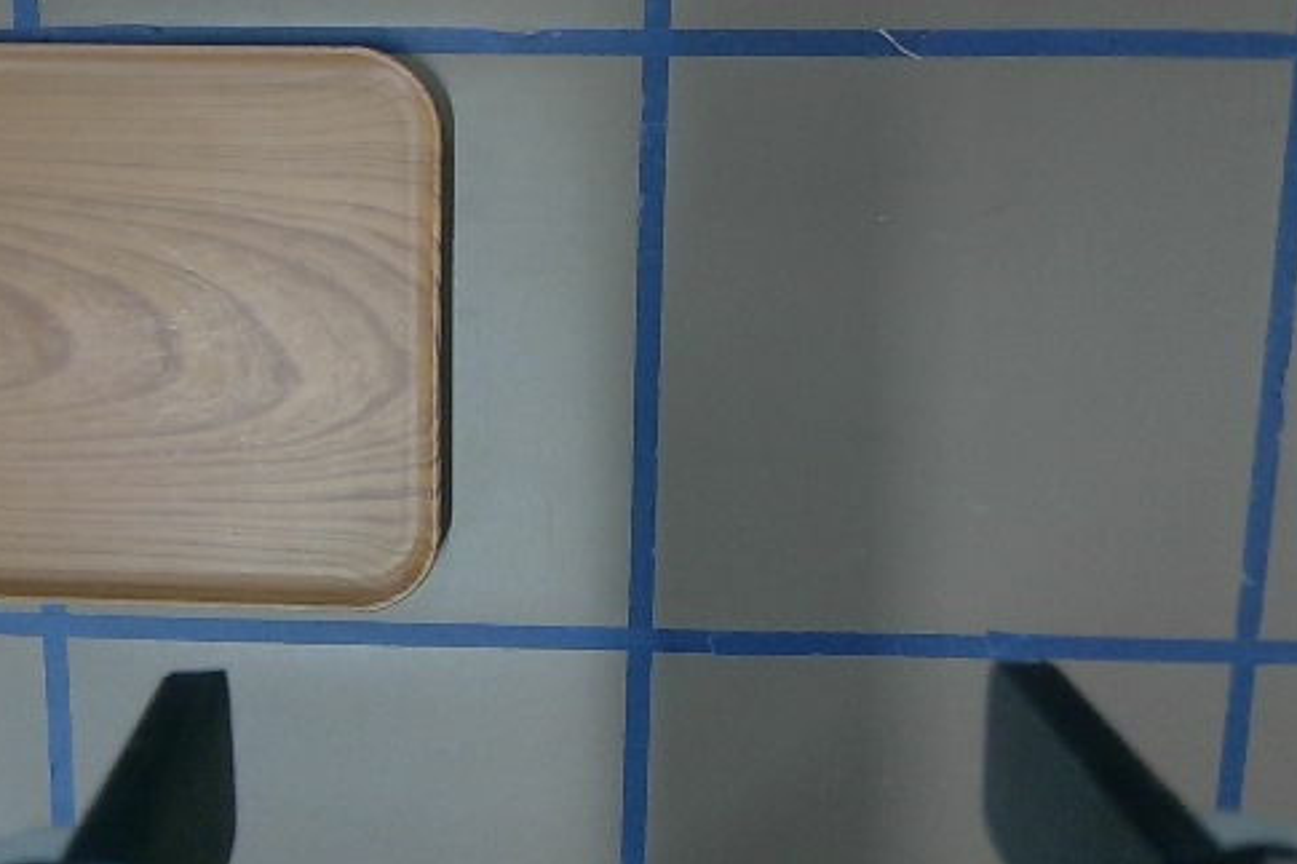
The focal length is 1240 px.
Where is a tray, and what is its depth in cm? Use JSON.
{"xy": [44, 322], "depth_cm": 49.4}
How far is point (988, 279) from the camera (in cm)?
47.9
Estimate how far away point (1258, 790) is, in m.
0.504
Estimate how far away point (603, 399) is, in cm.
49.1
